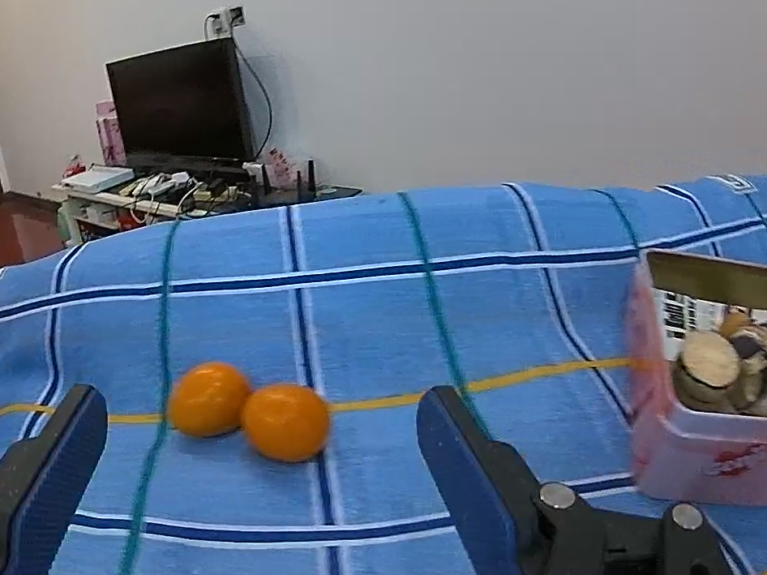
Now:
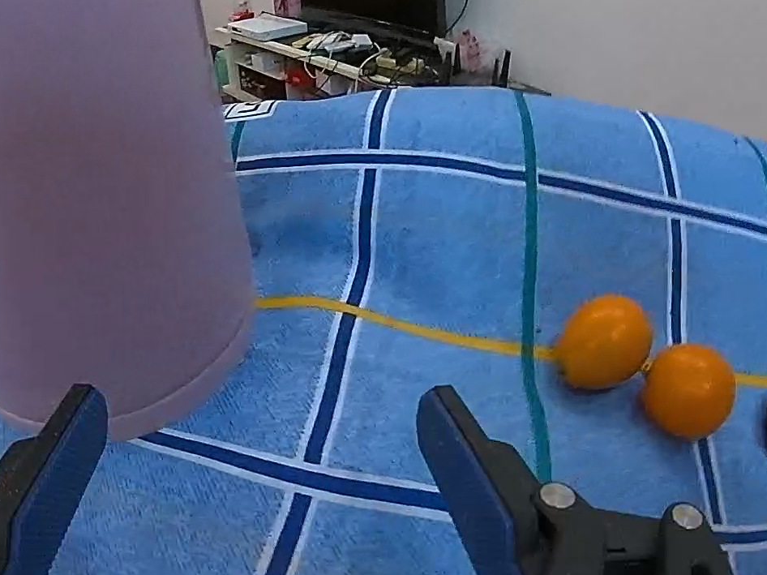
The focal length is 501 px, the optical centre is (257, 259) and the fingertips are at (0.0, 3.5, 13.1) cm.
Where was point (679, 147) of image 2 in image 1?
[312, 227]
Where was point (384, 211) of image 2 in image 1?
[63, 336]
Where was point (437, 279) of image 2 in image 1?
[101, 377]
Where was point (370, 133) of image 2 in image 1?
[56, 282]
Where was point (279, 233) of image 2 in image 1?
[7, 363]
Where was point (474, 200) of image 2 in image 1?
[122, 316]
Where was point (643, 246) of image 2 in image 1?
[267, 317]
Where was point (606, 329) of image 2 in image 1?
[203, 389]
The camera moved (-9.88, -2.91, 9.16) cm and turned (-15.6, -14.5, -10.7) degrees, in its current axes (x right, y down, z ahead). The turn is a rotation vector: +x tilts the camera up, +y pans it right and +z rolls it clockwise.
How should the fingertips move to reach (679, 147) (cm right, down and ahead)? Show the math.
Match in image 1: (312, 227)
Lens distortion: too large to triangulate
Depth: about 18.3 cm
Right of the camera: about 21.7 cm
Down from the camera: about -5.8 cm
Offset = (right, down, depth) - fingertips = (21.7, -5.8, 18.3) - (0.0, 3.5, 13.1) = (21.7, -9.3, 5.2) cm
Between the fingers? no
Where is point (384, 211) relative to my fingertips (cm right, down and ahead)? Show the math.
Match in image 1: (63, 336)
Lens distortion: too large to triangulate
Depth: about 21.8 cm
Right of the camera: about 5.7 cm
Down from the camera: about -2.2 cm
Offset = (right, down, depth) - fingertips = (5.7, -2.2, 21.8) - (0.0, 3.5, 13.1) = (5.7, -5.7, 8.7) cm
Between the fingers? no
